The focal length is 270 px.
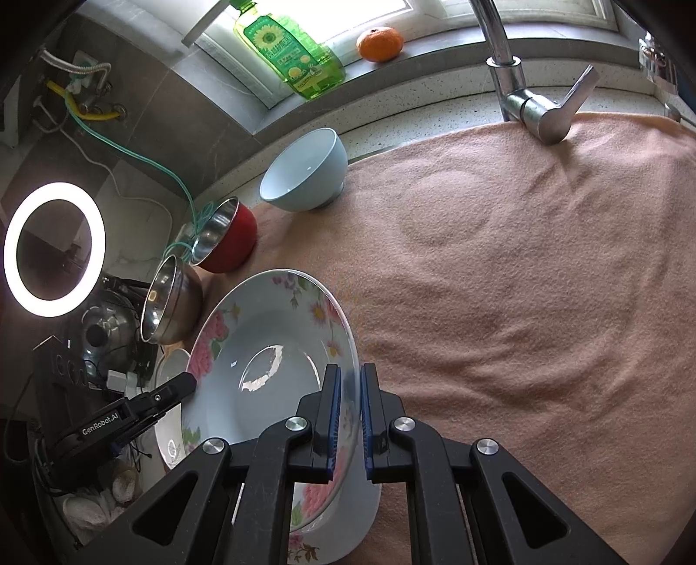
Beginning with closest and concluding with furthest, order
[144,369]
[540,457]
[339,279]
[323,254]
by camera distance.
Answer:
[540,457] < [339,279] < [323,254] < [144,369]

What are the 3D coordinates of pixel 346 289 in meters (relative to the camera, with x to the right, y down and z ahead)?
(-0.003, -0.011, 0.229)

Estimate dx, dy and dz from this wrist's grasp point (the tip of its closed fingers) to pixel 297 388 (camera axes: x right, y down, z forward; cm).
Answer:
(-3.5, 2.1, 3.9)

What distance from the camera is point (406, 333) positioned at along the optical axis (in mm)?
189

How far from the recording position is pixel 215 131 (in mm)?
418

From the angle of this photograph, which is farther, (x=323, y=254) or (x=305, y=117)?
(x=305, y=117)

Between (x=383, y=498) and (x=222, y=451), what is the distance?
14.1 centimetres

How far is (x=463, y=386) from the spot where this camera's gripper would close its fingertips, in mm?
78

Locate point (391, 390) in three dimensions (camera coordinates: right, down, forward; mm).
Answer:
(29, 61, 177)

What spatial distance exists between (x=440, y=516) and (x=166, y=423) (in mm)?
458

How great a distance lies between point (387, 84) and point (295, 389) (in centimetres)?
43.2

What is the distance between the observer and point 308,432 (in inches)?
2.99

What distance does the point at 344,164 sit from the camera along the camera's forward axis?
254mm

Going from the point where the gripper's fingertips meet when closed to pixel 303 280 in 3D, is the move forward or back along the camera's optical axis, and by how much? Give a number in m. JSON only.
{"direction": "forward", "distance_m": 0.035}

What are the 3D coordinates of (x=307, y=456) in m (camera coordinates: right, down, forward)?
(-0.012, 0.045, 0.069)

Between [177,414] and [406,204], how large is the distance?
0.428m

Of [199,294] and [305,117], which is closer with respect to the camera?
[199,294]

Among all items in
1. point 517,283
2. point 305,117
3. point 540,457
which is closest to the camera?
point 540,457

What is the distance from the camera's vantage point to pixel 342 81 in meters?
0.328

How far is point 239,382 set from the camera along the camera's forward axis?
199 millimetres

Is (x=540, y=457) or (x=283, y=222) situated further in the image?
(x=283, y=222)

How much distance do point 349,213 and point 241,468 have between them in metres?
0.247

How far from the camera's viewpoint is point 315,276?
25.6cm

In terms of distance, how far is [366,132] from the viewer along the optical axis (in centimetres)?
37.8

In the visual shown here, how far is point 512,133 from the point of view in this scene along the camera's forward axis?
0.191 m

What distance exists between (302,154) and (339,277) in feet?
0.574

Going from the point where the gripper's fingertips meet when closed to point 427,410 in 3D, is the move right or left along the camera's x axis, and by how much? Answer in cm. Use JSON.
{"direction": "right", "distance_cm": 5.0}
